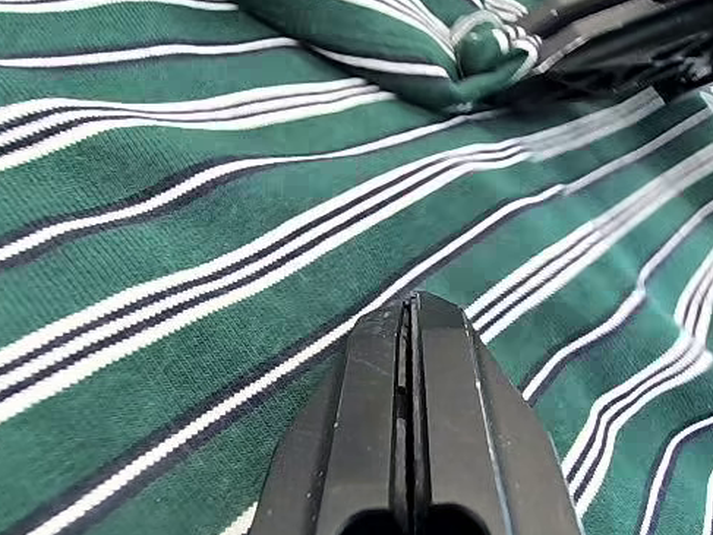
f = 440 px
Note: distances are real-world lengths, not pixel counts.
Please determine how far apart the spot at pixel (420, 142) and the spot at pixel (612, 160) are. Roughly 3.3 inches
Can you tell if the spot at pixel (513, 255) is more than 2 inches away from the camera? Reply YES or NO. YES
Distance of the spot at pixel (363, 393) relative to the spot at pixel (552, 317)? Roughly 3.0 inches
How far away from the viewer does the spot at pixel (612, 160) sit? Roughly 6.8 inches
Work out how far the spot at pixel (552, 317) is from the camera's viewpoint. Roughly 4.8 inches
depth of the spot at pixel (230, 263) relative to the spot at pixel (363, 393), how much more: Roughly 1.5 inches
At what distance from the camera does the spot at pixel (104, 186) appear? Roughly 4.0 inches
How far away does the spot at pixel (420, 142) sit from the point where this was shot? Roughly 5.6 inches
